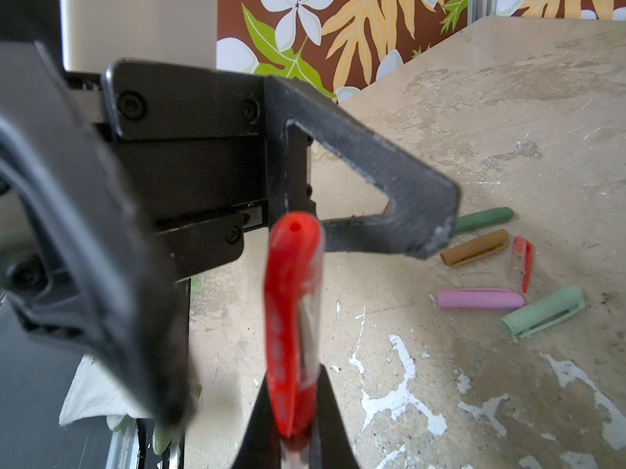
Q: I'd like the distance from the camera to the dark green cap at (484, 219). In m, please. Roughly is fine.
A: 0.28
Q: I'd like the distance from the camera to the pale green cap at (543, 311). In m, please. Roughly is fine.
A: 0.21
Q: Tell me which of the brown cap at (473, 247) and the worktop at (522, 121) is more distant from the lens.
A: worktop
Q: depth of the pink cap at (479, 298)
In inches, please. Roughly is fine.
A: 9
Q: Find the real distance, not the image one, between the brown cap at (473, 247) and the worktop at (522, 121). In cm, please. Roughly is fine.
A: 20
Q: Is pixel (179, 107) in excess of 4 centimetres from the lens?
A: Yes
